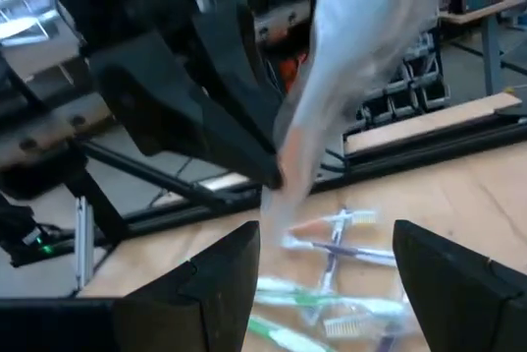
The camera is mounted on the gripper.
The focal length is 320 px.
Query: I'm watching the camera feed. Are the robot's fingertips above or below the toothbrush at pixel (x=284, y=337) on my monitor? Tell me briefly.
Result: In the photo, the robot's fingertips are above the toothbrush at pixel (x=284, y=337).
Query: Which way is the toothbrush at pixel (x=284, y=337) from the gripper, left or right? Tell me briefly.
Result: From what I can see, left.
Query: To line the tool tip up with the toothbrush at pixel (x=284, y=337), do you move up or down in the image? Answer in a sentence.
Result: Go down.
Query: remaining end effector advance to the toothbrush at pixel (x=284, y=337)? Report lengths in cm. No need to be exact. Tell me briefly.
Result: Still 13 centimetres.
